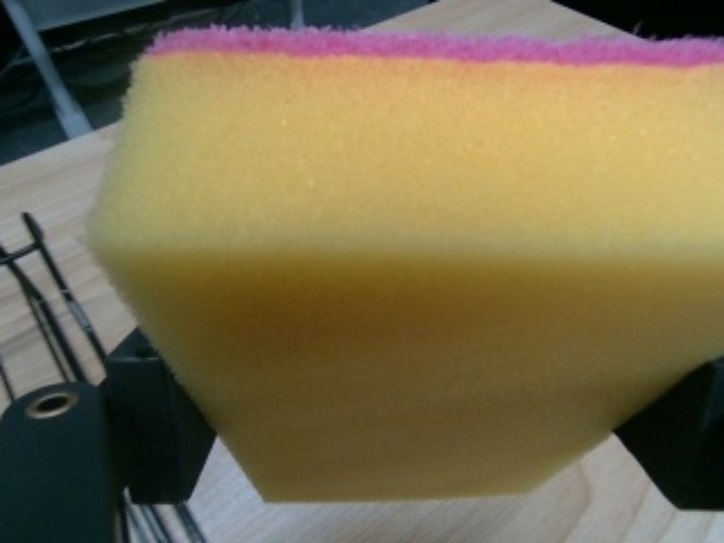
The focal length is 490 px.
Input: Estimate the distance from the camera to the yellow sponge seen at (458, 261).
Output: 4 cm
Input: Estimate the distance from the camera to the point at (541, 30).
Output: 41 cm
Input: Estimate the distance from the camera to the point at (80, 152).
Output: 31 cm
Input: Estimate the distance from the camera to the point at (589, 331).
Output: 5 cm
